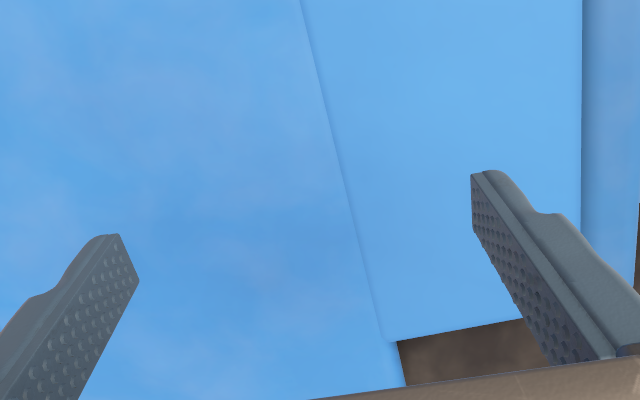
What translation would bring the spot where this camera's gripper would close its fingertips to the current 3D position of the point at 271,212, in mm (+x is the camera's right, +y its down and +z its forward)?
(-16, -4, 79)

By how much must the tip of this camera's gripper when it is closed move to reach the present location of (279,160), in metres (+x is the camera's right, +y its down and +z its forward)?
(-0.011, -0.028, 0.067)

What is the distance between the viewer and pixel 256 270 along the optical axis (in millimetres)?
249

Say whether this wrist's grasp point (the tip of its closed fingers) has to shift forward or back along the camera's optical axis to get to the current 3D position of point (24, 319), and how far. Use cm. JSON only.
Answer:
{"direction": "back", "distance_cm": 3.6}

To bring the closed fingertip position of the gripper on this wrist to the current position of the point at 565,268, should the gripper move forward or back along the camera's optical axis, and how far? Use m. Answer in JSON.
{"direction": "back", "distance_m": 0.055}

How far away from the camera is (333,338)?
27.1 centimetres

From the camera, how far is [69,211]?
0.232 m

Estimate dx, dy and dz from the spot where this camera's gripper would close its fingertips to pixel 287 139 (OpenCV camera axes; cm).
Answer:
(-0.7, -3.7, 6.2)

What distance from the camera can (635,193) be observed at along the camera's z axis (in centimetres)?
22.7

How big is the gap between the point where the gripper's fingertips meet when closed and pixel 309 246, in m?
0.090

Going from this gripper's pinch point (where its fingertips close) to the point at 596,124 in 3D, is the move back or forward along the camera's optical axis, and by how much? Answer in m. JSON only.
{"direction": "forward", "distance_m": 0.057}

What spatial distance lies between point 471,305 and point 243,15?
18.6cm

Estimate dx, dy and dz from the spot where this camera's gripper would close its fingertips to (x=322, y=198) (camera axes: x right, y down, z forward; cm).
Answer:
(0.9, -1.0, 7.6)

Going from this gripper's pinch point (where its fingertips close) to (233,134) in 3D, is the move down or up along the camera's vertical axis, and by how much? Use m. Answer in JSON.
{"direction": "up", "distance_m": 0.039}

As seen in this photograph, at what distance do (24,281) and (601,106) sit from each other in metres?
0.291

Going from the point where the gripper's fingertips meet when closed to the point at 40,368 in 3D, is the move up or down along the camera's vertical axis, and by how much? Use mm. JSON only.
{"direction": "down", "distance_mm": 28}

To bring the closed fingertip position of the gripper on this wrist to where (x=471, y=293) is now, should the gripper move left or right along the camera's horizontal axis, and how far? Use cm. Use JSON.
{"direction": "right", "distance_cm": 8.9}

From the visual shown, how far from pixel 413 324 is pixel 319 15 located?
169 millimetres

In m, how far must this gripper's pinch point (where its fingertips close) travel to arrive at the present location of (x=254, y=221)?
0.085

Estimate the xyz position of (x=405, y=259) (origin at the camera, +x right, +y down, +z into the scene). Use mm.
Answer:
(44, 31, 247)
